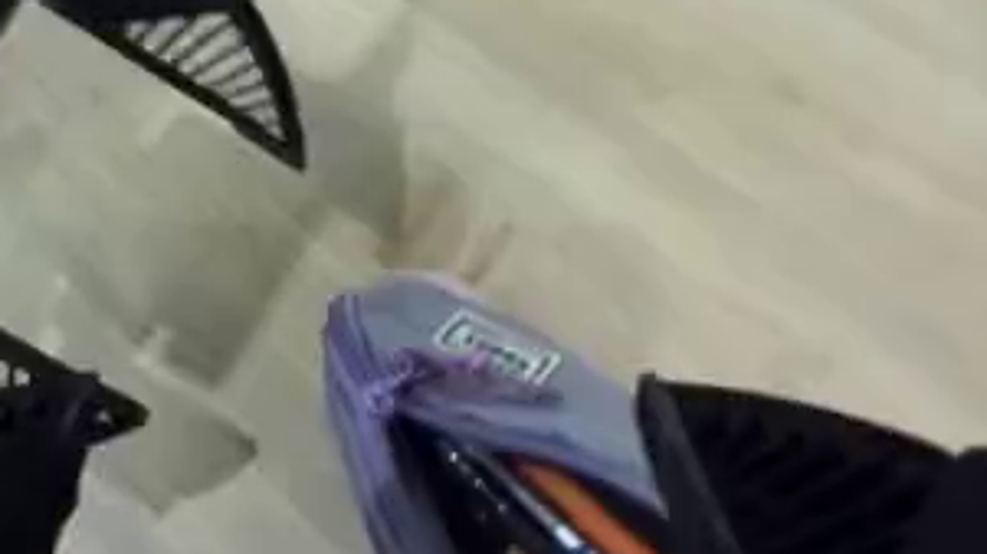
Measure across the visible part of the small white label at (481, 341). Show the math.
Physical size: about 3.8 cm
Edge pixels: (444, 325), (548, 372)
Size in pixels = sqrt((548 - 444)^2 + (372 - 325)^2) = 114 px
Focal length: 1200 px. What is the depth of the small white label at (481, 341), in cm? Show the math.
Depth = focal length * physical size / size in pixels = 1200 * 3.8 / 114 = 40.0 cm
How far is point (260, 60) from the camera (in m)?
0.375
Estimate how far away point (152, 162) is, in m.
0.519
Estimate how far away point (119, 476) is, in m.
0.484
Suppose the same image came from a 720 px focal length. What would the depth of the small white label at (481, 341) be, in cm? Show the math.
Depth = focal length * physical size / size in pixels = 720 * 3.8 / 114 = 24.0 cm
